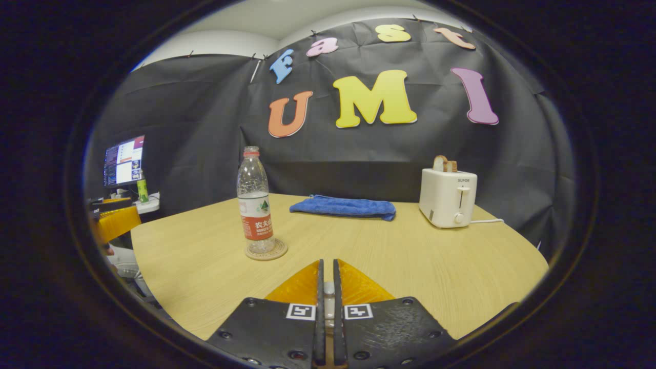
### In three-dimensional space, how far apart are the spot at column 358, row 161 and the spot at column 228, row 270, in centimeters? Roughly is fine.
62 cm.

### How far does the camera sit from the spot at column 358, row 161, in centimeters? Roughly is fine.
66 cm.

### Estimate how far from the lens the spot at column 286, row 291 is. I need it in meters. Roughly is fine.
0.08 m.

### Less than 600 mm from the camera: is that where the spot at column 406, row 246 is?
Yes.

